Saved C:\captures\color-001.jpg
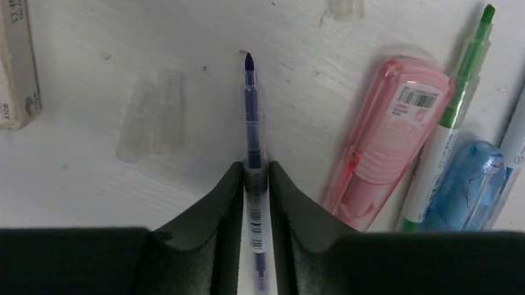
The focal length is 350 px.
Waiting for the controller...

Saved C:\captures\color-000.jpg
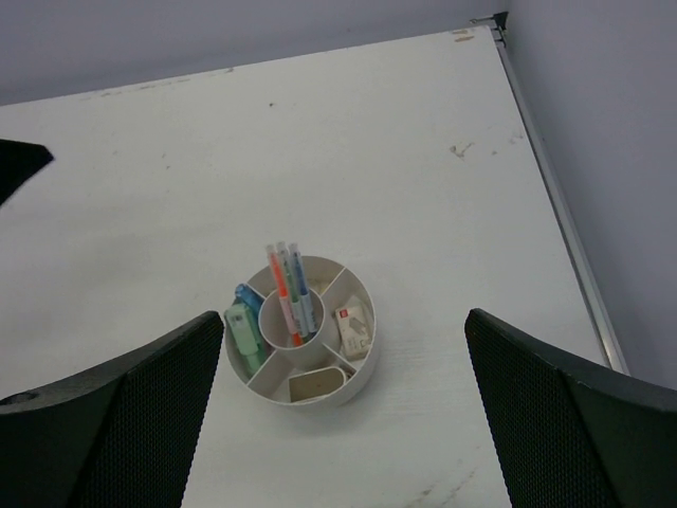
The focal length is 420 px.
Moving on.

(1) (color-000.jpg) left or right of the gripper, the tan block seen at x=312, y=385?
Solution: left
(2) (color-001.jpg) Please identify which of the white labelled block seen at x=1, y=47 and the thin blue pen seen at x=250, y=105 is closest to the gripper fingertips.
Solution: the thin blue pen
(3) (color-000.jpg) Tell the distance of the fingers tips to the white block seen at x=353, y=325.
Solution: roughly 298mm
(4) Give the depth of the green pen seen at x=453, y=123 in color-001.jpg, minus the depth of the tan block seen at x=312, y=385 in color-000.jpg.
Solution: -270mm
